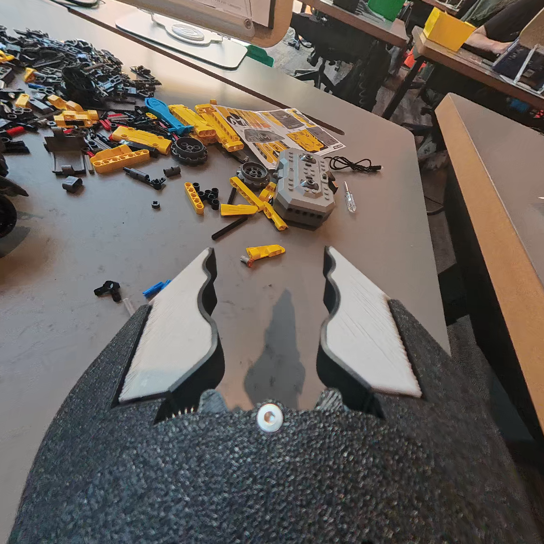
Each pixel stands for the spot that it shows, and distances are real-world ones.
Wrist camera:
The direct distance between the point at (122, 230) and the point at (147, 38) works out to 45.6 cm.
The camera's distance to the point at (122, 230) comes out to 19.7 cm.
From where the picture was taken, the point at (417, 385) is about 6.3 cm away.
The distance from the camera to the point at (147, 38) is 41.4 cm.
Between the point at (506, 136) and the point at (244, 346), the one closer to the camera is the point at (244, 346).
